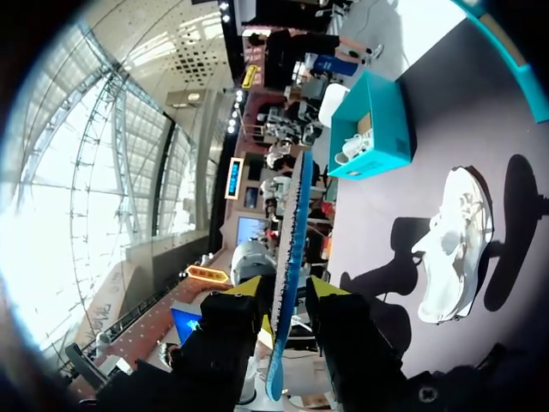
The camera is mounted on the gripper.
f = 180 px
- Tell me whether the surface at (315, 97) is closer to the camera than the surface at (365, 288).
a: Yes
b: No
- b
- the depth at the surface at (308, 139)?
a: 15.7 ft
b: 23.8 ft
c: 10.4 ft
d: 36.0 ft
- a
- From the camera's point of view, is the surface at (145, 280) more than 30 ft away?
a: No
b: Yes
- a
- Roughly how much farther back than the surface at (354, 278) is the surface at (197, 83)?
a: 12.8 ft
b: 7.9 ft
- a
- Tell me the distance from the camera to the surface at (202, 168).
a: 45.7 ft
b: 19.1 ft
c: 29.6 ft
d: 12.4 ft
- b
